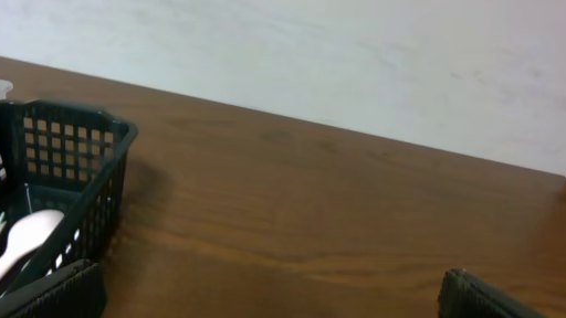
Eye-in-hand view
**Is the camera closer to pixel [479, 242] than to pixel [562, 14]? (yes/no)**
Yes

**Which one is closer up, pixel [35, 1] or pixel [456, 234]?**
pixel [456, 234]

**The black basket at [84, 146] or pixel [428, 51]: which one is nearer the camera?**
black basket at [84, 146]

